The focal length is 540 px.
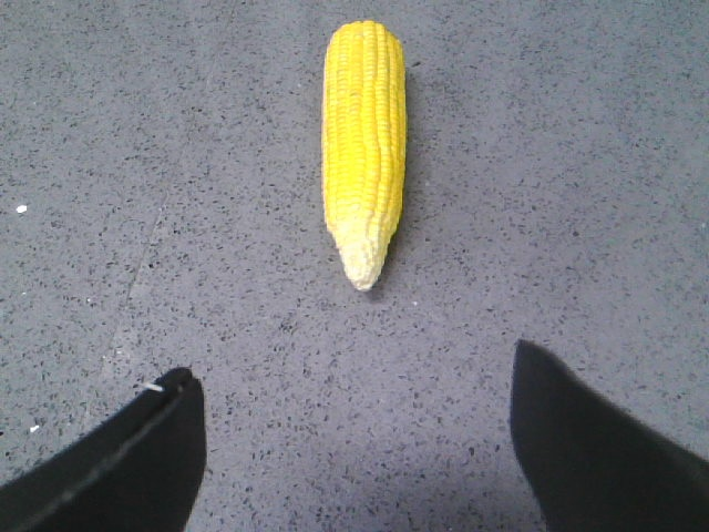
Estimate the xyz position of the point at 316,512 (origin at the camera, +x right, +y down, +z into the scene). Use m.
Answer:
(-0.014, 0.108, 0.228)

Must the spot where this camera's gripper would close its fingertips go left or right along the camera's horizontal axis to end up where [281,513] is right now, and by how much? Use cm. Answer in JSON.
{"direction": "left", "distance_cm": 3.2}

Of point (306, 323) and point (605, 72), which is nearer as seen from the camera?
point (306, 323)

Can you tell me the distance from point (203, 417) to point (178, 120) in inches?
11.16

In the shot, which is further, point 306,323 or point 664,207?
point 664,207

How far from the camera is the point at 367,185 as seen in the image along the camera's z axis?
10.80 inches

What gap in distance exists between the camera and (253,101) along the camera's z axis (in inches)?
14.55

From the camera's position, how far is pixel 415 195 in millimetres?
324

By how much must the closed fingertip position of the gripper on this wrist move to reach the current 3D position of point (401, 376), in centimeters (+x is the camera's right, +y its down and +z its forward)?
(2.1, 2.7, 14.5)

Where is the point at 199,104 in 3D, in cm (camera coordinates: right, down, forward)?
(-10.1, -9.9, 36.7)

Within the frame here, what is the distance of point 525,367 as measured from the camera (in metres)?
0.111

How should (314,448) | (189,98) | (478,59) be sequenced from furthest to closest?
(478,59)
(189,98)
(314,448)

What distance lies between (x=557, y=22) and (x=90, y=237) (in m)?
0.366

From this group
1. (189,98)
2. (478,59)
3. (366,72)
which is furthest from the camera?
(478,59)

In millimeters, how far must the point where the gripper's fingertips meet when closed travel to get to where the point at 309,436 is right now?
140

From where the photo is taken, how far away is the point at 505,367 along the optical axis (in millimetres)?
264

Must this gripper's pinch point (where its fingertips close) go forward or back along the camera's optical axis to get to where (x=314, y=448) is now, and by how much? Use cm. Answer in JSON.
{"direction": "forward", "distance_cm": 12.6}

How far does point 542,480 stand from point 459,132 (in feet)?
0.920

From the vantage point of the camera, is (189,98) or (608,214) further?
(189,98)

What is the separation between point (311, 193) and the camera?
325 millimetres

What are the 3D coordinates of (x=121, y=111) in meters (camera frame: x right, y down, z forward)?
(-0.151, -0.093, 0.363)

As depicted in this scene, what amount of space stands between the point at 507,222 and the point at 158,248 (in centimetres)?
19.7

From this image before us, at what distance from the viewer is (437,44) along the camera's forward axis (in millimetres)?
406

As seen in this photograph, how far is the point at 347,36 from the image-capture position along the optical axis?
334mm

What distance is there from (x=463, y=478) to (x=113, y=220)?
0.230 m

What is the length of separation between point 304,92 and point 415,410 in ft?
0.751

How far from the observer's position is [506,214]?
317 mm
